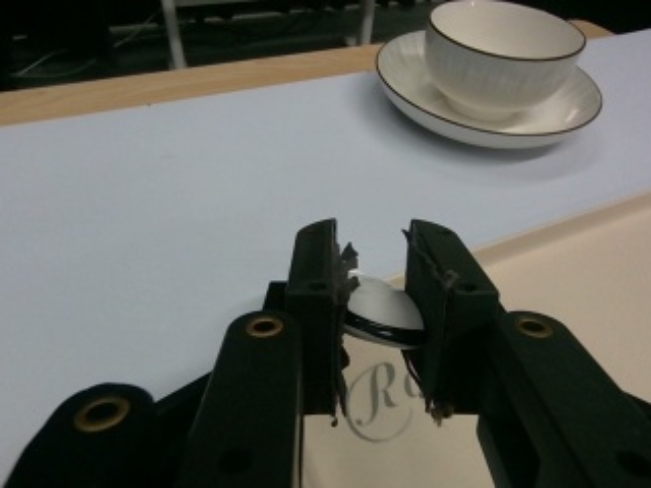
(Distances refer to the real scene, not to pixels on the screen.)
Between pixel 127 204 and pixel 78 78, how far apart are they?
1626 mm

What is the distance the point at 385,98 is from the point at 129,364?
0.293 meters

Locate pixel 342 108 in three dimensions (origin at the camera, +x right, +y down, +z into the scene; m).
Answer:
(0.014, -0.112, 0.367)

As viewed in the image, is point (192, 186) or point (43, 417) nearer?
point (43, 417)

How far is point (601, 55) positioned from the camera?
476 mm

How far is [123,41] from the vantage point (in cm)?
183.7

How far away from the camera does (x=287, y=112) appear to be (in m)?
0.358

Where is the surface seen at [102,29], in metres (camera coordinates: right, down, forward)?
(-0.690, -0.665, 1.369)

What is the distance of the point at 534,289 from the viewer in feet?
0.788

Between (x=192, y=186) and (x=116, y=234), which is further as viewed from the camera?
(x=192, y=186)

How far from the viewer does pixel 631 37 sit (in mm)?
519

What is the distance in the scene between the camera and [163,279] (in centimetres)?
23.5

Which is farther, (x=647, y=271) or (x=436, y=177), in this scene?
(x=436, y=177)

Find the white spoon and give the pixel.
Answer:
[383,314]

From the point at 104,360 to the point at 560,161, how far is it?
1.083ft

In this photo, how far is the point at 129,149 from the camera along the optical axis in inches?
12.26

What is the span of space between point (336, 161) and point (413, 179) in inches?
2.21

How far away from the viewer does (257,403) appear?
56 millimetres
